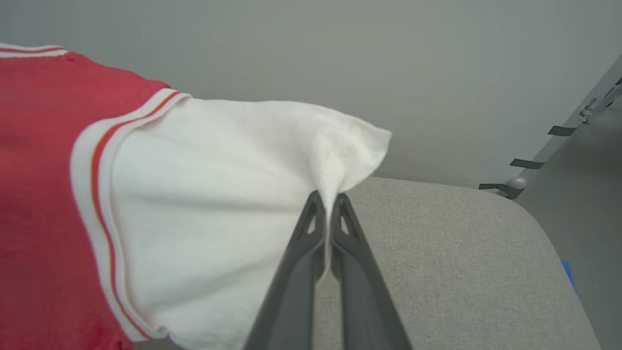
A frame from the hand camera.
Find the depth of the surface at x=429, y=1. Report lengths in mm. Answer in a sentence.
The range from the camera to the surface at x=429, y=1 is 385 millimeters.

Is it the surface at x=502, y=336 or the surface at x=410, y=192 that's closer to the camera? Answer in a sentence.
Comparing the surface at x=502, y=336 and the surface at x=410, y=192, the smaller distance from the camera belongs to the surface at x=502, y=336.

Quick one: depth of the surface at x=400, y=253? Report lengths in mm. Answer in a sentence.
The surface at x=400, y=253 has a depth from the camera of 323 millimeters.

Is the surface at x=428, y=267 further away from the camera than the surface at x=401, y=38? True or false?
false

